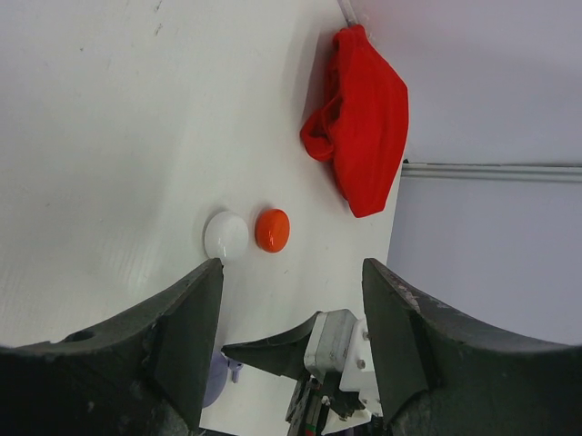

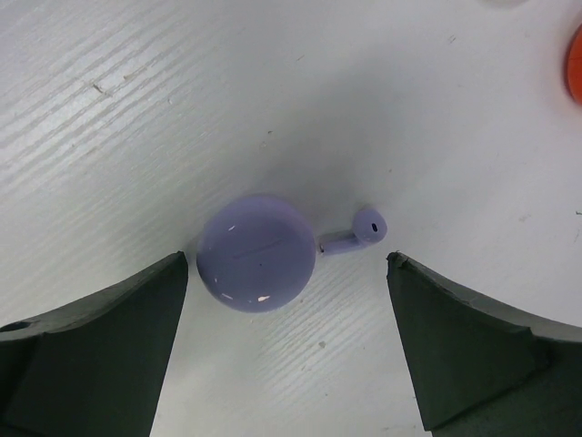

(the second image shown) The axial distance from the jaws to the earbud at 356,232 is 1.4 cm.
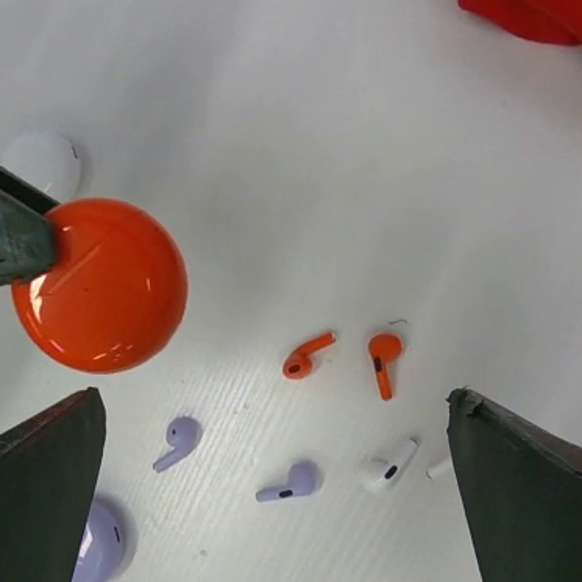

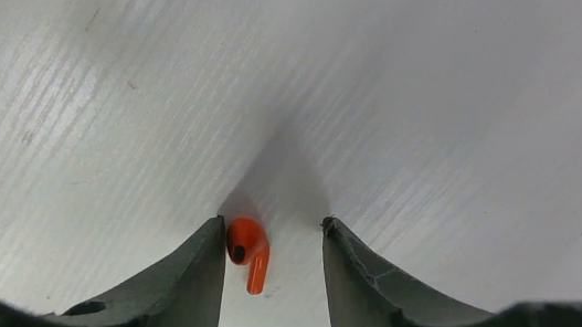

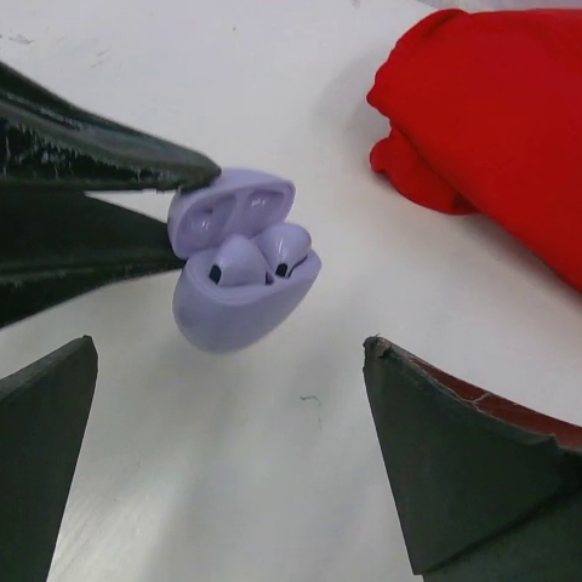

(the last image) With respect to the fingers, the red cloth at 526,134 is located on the right.
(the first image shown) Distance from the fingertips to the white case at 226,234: 17.3 cm.
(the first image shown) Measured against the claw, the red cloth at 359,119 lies right.
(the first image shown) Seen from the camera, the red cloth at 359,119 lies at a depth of 44.6 cm.
